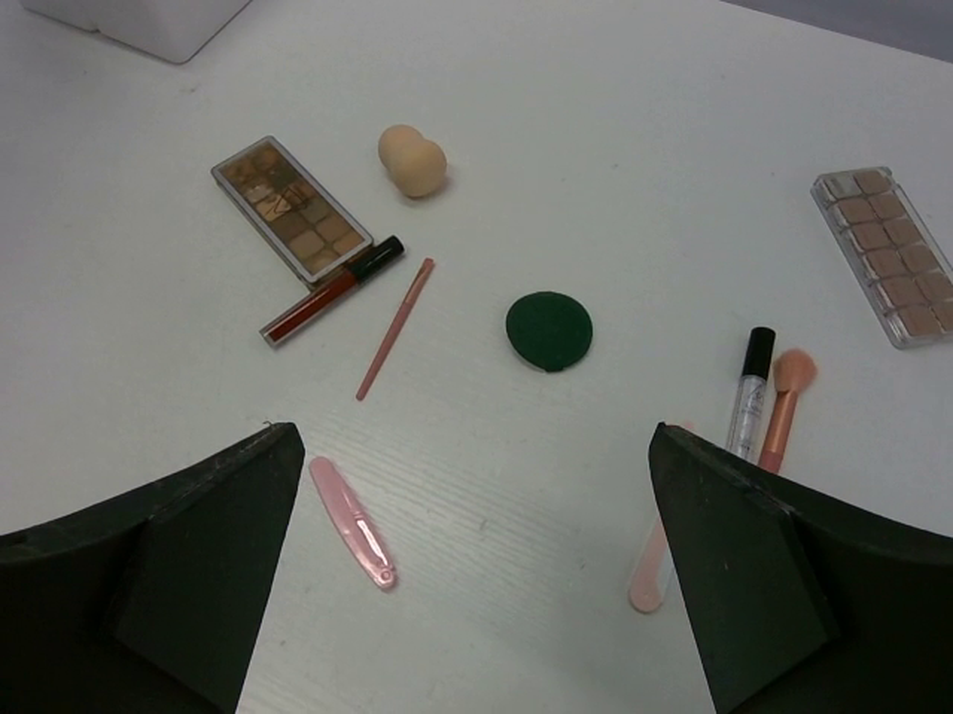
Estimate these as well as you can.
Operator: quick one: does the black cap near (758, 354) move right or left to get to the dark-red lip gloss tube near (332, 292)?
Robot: left
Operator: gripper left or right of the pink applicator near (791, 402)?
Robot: left
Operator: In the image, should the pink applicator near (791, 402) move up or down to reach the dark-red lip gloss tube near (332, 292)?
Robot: up
